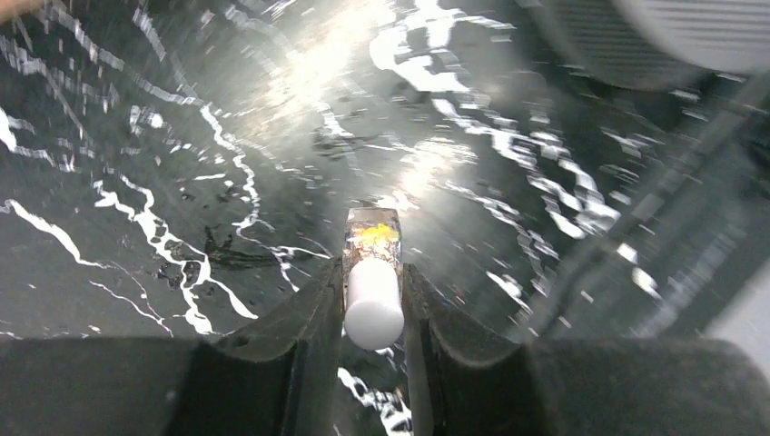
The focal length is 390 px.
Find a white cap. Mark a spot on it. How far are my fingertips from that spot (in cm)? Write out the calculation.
Where the fingertips would meet: pixel (371, 268), depth ≈ 14.9 cm
White cap: pixel (372, 315), depth ≈ 10.5 cm
Forward = object depth - fingertip depth = 10.5 - 14.9 = -4.4 cm
Right of the fingertips ≈ 0.1 cm
Down from the fingertips ≈ 0.7 cm
Total distance = √(forward² + right² + down²) = √((-4.4)² + 0.1² + 0.7²) = 4.5 cm
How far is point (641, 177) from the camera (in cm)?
29.9
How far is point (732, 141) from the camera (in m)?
0.31
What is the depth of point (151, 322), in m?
0.26
